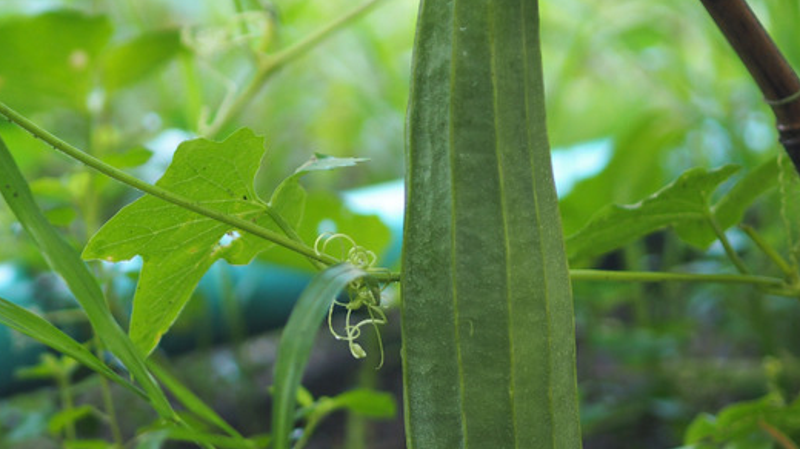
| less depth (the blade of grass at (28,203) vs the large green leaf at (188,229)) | blade of grass |
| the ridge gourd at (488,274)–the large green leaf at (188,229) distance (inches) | 4.8 |
